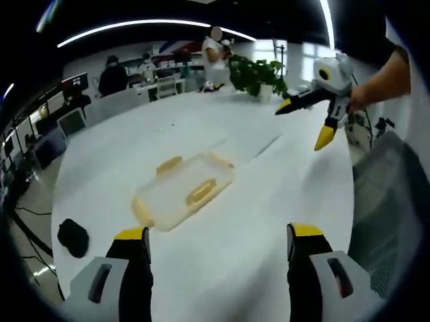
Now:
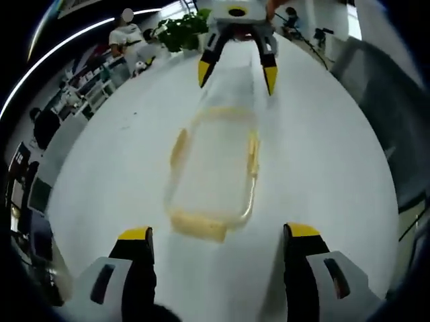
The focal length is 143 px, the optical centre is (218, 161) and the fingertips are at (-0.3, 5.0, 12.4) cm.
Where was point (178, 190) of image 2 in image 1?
[149, 189]
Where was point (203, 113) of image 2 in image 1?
[203, 154]
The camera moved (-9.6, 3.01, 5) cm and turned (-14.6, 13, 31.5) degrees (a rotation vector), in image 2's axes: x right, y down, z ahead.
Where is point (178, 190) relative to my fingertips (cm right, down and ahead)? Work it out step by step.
In image 1: (149, 189)
Lens distortion: small
Without the rotation = (149, 189) rotated by (14.6, -13, -31.5) degrees = (128, 198)
Shift in x = 128 - 178 = -50 px
Pixels from centre = 128 - 218 = -90 px
Depth = (focal length × move right - pixels from centre × move ahead) / shift = (143 × (-9.6) - (-90) × 5) / (-50) = (-1372.8 - (-450)) / (-50) = -922.8 / (-50) = 18.5 cm
Right of the camera ≈ -5.4 cm
Down from the camera ≈ 3.8 cm
Offset = (right, down, depth) - fingertips = (-5.4, 3.8, 18.5) - (-0.3, 5.0, 12.4) = (-5.1, -1.2, 6.1) cm
Between the fingers? no
